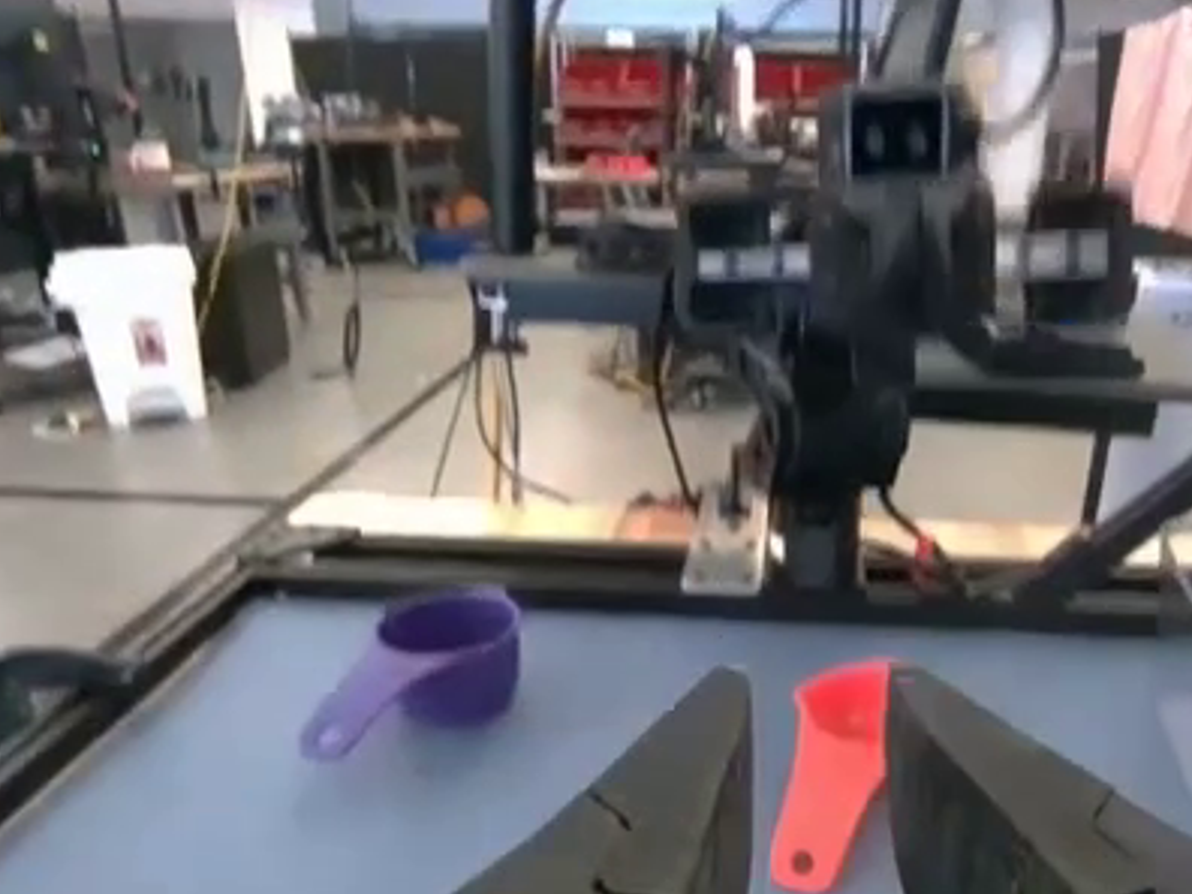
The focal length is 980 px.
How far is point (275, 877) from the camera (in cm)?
40.2
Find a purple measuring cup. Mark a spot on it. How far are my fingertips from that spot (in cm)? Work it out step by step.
Where the fingertips would meet: at (821, 710), depth ≈ 11.0 cm
Purple measuring cup: at (437, 666), depth ≈ 47.5 cm
Forward = object depth − fingertip depth = 47.5 − 11.0 = 36.5 cm
Right of the fingertips ≈ -15.3 cm
Down from the fingertips ≈ 4.2 cm
Total distance = √(forward² + right² + down²) = √(36.5² + (-15.3)² + 4.2²) = 39.8 cm
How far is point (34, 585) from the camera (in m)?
2.567
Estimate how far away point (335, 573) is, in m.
0.629
